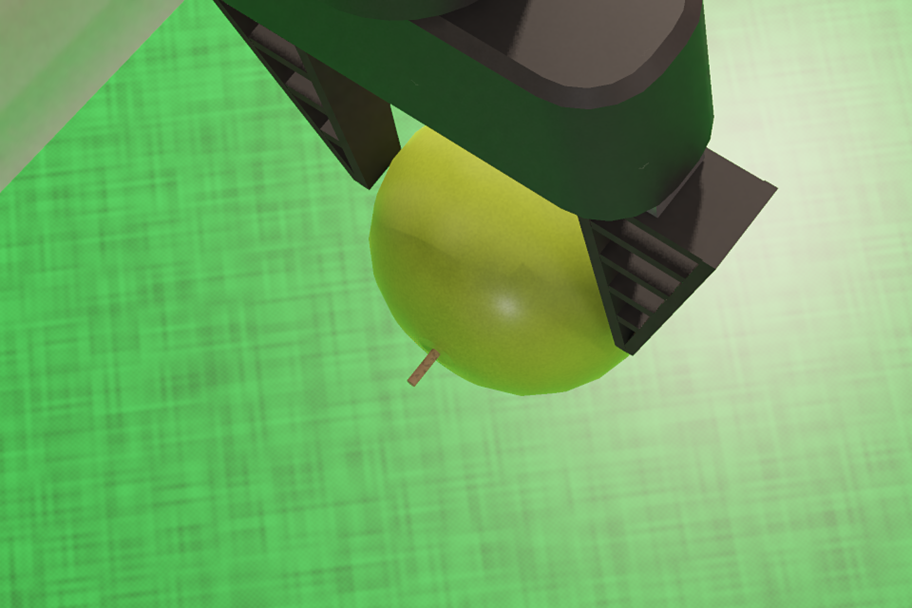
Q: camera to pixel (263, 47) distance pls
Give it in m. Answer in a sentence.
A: From the viewpoint of this photo, pixel (263, 47) is 0.58 m away.
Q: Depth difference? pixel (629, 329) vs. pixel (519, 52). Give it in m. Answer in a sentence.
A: Depth-wise, pixel (629, 329) exceeds pixel (519, 52) by 0.13 m.
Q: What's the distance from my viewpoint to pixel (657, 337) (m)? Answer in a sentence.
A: Looking through the camera, pixel (657, 337) is about 0.81 m away.
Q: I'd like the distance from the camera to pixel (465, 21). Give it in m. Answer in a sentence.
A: The camera's distance to pixel (465, 21) comes out to 0.47 m.
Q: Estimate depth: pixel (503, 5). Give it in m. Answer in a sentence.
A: Pixel (503, 5) is at a depth of 0.47 m.
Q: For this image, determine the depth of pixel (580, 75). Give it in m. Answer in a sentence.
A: The picture puts pixel (580, 75) at a depth of 0.46 m.
